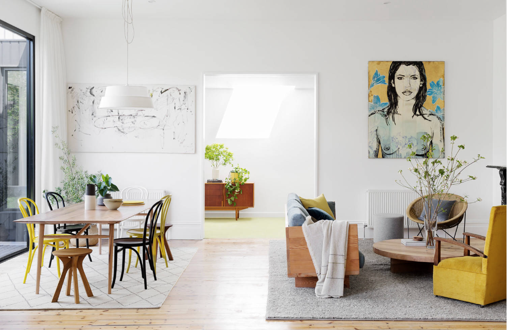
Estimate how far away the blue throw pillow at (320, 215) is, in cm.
443.0
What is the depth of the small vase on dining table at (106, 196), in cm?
455.9
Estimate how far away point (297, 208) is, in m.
3.967
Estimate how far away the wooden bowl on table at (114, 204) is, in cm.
426.2
